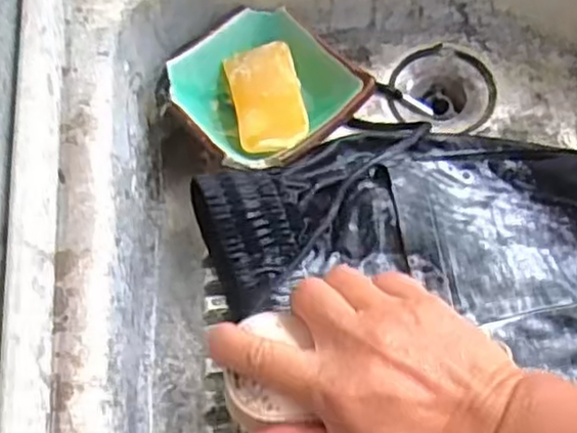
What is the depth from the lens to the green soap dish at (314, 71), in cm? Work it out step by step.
Edges: (196, 135), (322, 41)
Real size parallel to the image plane ≈ 9.4 cm
Size in pixels = √((322 − 196)² + (135 − 41)²) = 157 px
Focal length ≈ 730 px
Depth = focal length × real size / size in pixels = 730 × 9.4 / 157 = 43.7 cm
